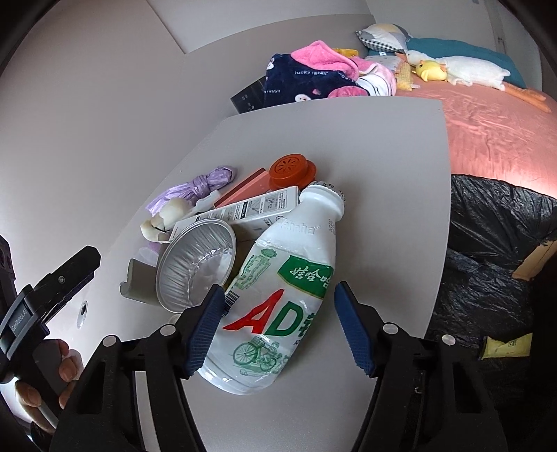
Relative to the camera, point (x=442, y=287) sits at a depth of 30 cm.
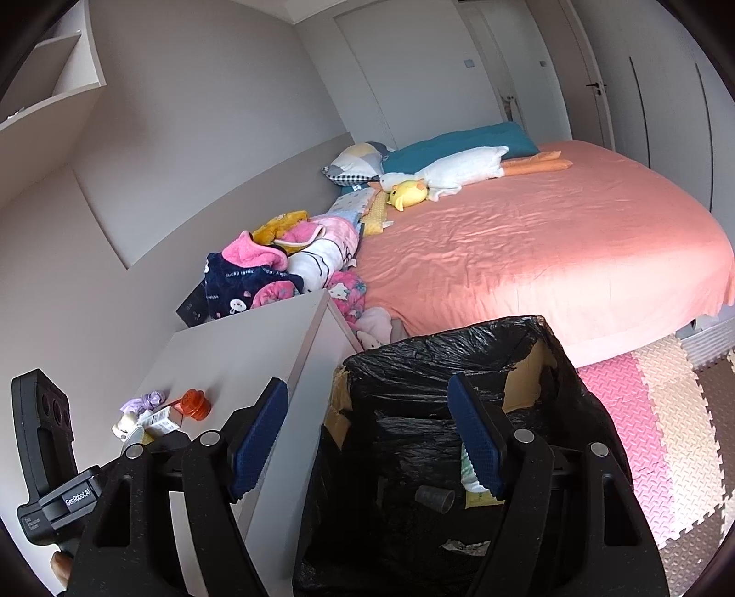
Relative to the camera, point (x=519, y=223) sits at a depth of 89 cm.
